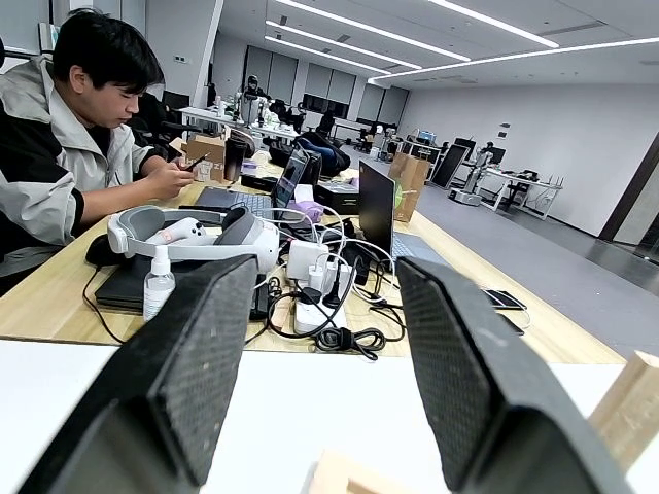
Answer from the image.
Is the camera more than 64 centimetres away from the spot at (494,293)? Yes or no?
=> yes
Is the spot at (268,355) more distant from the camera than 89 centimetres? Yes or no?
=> no
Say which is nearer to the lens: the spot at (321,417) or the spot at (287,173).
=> spot at (321,417)
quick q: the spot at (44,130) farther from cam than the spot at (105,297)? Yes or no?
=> yes
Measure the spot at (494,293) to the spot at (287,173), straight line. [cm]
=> 71.5
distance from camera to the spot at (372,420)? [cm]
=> 40.2
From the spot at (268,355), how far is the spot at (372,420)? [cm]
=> 17.0
